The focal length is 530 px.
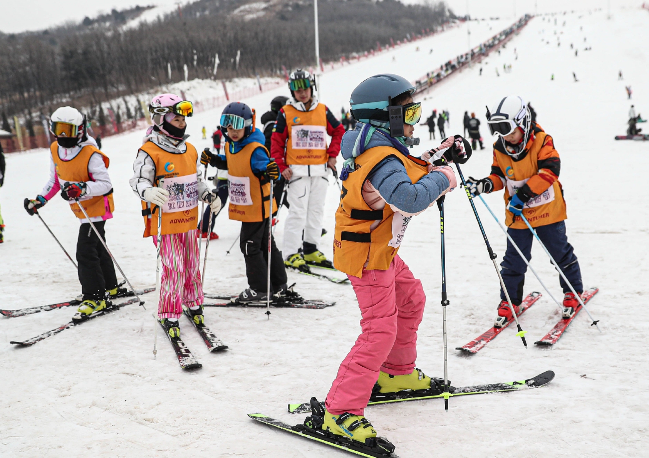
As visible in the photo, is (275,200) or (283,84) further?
(283,84)

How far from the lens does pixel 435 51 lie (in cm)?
5783

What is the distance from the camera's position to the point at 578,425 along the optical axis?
3.01 meters

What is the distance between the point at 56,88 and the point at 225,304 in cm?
8414

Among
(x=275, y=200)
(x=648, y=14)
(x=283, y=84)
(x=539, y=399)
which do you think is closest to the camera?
(x=539, y=399)

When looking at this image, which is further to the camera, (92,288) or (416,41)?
(416,41)

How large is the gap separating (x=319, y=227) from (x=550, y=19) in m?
83.3

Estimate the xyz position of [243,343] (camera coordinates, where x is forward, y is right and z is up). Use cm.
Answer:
(447, -69, -97)

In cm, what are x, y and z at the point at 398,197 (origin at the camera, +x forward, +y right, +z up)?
(265, 37, 16)

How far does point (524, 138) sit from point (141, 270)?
4.84 meters

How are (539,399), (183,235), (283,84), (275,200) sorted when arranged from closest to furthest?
1. (539,399)
2. (183,235)
3. (275,200)
4. (283,84)

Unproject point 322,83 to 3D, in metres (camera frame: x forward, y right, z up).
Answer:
(43.70, -0.12, 12.04)

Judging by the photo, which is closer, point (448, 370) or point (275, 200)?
point (448, 370)

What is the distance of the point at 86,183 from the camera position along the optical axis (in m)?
4.94

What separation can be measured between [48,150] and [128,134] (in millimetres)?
4561

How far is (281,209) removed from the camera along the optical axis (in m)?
10.6

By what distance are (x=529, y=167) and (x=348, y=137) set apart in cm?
219

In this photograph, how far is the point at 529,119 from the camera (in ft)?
14.2

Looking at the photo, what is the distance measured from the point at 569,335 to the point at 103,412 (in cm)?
358

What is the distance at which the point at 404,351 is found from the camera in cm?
336

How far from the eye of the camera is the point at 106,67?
75.5 m

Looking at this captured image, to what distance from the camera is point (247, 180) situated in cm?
525

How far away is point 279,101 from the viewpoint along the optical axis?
786cm
